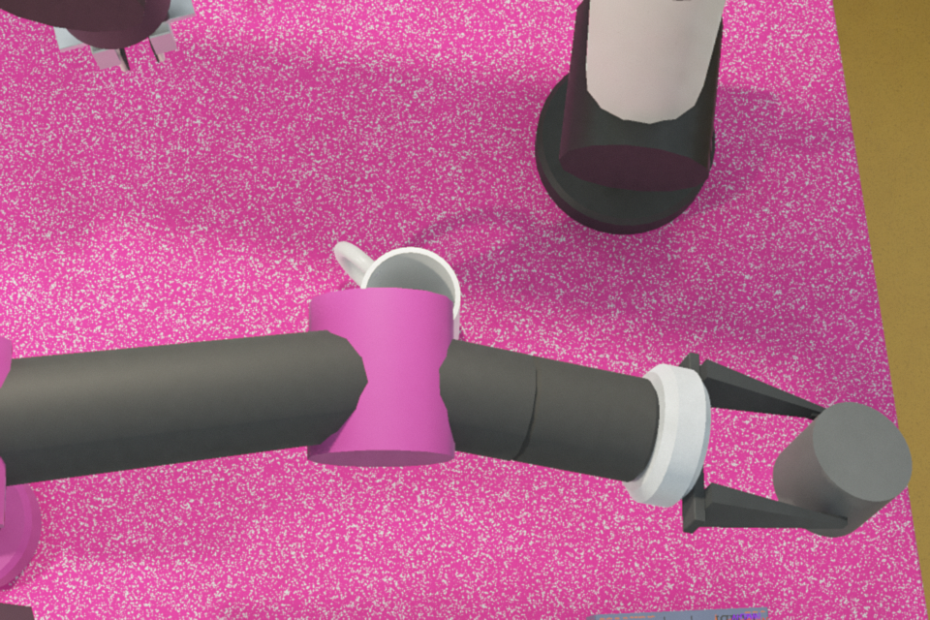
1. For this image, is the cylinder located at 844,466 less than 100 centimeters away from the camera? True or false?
True.
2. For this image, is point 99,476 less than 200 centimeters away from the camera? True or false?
True.
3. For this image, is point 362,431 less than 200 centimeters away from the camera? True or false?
True.
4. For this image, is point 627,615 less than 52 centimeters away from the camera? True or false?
False.
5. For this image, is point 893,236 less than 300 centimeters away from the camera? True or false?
True.
